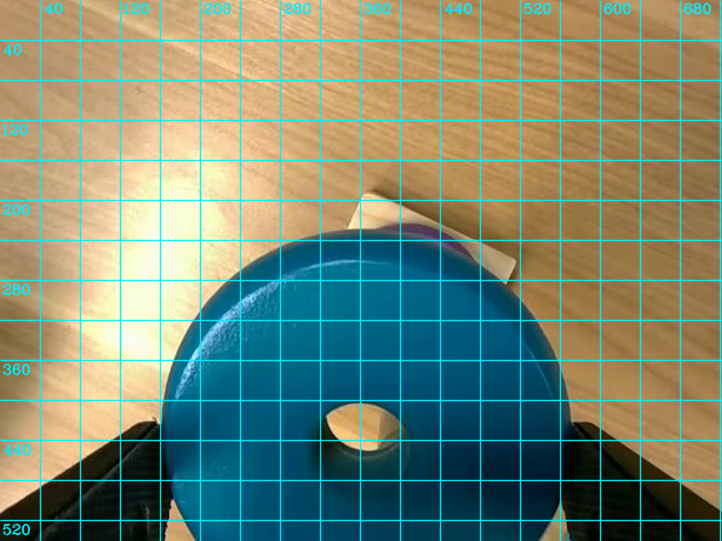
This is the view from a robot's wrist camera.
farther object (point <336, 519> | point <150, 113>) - point <150, 113>
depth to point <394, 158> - 286 mm
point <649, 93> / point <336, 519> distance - 272 mm
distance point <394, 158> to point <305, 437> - 219 mm
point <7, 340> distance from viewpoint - 315 mm
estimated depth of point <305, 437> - 86 mm
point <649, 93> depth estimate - 272 mm
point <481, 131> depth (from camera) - 281 mm
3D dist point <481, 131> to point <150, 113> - 175 mm
